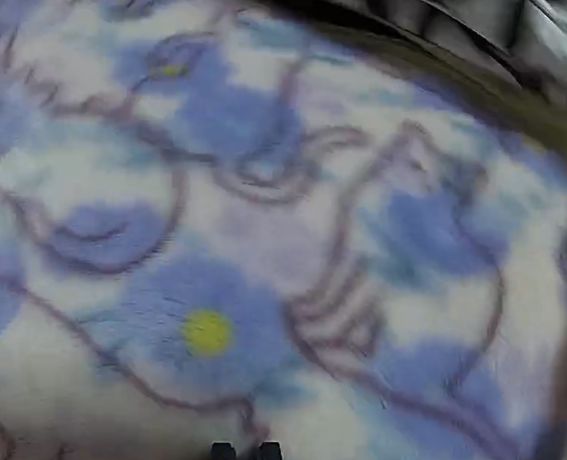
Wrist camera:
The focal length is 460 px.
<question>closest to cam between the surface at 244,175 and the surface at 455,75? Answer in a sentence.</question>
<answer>Comparing the surface at 244,175 and the surface at 455,75, the smaller distance from the camera belongs to the surface at 244,175.</answer>
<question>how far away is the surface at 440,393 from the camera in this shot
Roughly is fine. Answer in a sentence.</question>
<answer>From the lens, the surface at 440,393 is about 12 cm away.</answer>
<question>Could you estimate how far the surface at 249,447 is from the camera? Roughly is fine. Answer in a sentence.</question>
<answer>Looking through the camera, the surface at 249,447 is about 10 cm away.</answer>
